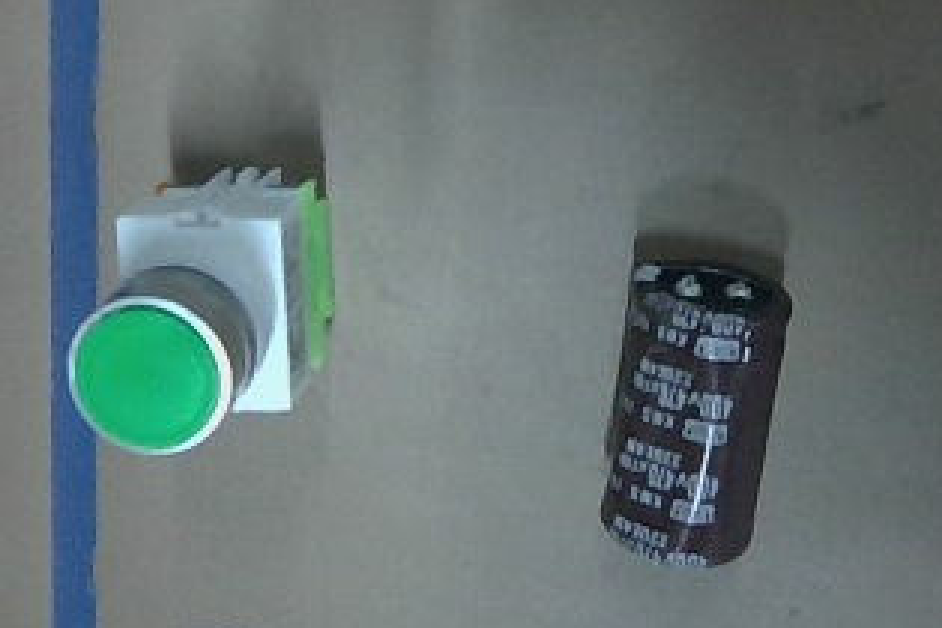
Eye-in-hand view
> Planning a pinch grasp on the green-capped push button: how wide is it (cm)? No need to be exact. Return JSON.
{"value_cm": 3}
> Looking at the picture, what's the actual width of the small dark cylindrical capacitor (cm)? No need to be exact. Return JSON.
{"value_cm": 3}
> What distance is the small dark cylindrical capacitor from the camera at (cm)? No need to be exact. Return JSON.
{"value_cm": 25}
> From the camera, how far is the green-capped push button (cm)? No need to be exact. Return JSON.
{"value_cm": 23}
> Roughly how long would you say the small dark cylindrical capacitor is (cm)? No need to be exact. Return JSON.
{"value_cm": 6}
